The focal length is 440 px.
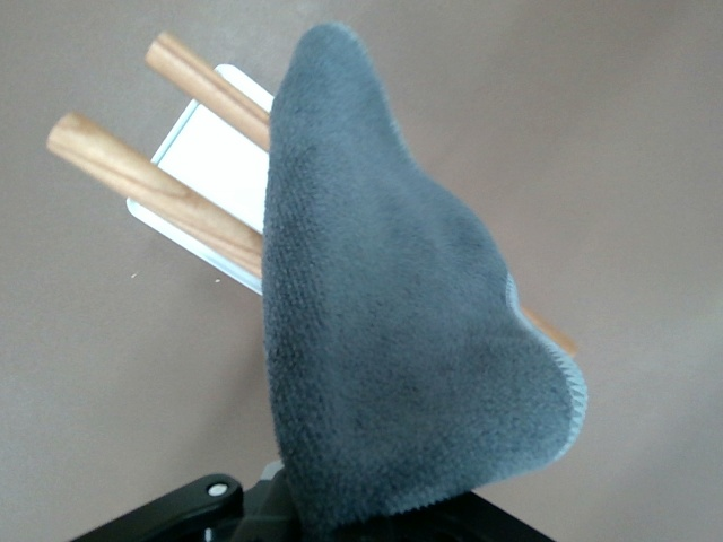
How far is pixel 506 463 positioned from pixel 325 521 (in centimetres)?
3.7

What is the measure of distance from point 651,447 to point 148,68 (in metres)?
0.492

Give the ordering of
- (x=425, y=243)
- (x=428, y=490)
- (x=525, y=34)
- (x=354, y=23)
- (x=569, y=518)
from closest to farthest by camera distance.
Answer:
(x=428, y=490) → (x=425, y=243) → (x=354, y=23) → (x=525, y=34) → (x=569, y=518)

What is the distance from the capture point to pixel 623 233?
0.341m

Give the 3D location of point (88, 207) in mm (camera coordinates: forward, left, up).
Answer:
(255, 162, 40)

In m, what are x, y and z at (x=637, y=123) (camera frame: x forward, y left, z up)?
(0.326, -0.205, 0.114)

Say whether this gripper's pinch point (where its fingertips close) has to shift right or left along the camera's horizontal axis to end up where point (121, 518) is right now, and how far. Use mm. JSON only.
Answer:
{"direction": "left", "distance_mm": 45}

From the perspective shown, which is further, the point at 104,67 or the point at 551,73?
the point at 551,73

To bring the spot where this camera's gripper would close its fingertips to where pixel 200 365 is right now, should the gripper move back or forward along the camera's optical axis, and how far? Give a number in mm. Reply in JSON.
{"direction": "forward", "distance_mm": 122}

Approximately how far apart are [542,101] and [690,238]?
178 millimetres

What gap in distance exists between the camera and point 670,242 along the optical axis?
353 millimetres

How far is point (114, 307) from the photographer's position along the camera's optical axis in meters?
0.268

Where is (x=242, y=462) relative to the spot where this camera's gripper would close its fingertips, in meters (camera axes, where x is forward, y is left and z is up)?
(0.142, 0.076, -0.069)

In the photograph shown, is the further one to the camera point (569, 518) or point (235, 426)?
point (569, 518)

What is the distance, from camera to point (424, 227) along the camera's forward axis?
0.138 m

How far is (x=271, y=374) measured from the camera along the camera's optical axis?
95 mm

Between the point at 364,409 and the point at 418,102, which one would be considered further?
the point at 418,102

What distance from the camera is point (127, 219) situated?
0.260 metres

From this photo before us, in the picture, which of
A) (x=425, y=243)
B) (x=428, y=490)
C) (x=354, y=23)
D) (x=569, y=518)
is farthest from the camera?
(x=569, y=518)

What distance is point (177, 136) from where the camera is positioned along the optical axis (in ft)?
0.841

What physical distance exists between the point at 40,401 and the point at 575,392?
1.008 ft

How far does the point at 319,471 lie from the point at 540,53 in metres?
0.314

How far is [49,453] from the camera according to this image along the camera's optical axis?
0.275m

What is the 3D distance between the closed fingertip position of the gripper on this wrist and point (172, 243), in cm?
17.1

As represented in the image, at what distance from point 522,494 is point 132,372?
32.0cm

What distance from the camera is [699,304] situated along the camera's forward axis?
0.372m

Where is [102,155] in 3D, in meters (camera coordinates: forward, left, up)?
(0.133, 0.081, 0.037)
